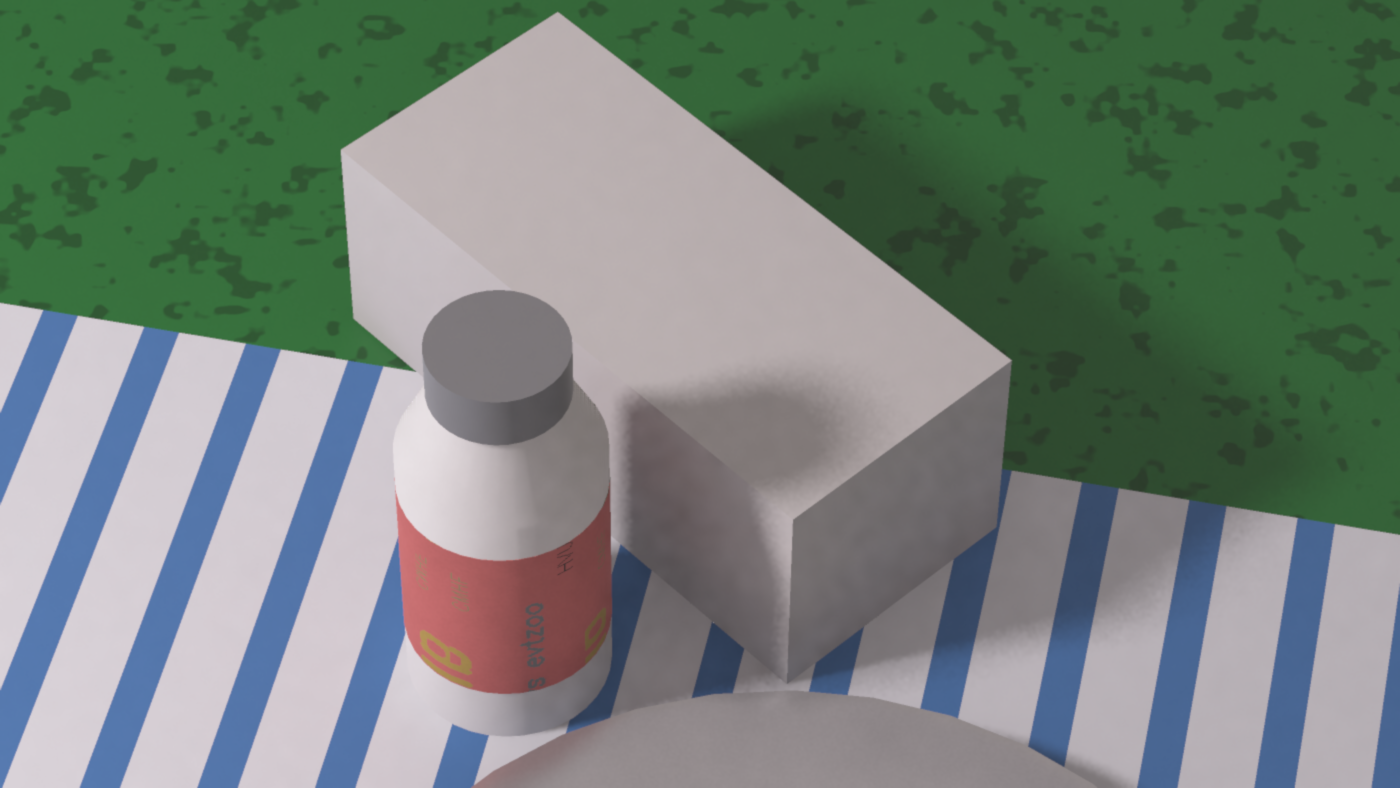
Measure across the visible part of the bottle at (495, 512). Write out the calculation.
Real span ≈ 4.4 cm
Endpoints: (397, 515), (610, 510)
Span in pixels = √((610 − 397)² + (515 − 510)²) = 213 px
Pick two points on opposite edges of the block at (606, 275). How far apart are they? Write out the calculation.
Real span ≈ 15.7 cm
Endpoints: (408, 107), (947, 563)
Span in pixels = √((947 − 408)² + (563 − 107)²) = 706 px
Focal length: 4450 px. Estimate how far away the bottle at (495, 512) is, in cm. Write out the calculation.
Depth = focal length × real span ÷ span in pixels = 4450 × 4.4 ÷ 213 = 91.9 cm
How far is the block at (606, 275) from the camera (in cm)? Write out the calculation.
Depth = focal length × real span ÷ span in pixels = 4450 × 15.7 ÷ 706 = 99.0 cm
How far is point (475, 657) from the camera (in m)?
0.927
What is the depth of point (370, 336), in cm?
102.1
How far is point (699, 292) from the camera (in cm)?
95.5
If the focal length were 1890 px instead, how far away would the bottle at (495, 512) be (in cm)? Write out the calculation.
Depth = focal length × real span ÷ span in pixels = 1890 × 4.4 ÷ 213 = 39.0 cm
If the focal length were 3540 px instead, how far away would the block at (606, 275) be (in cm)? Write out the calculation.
Depth = focal length × real span ÷ span in pixels = 3540 × 15.7 ÷ 706 = 78.7 cm
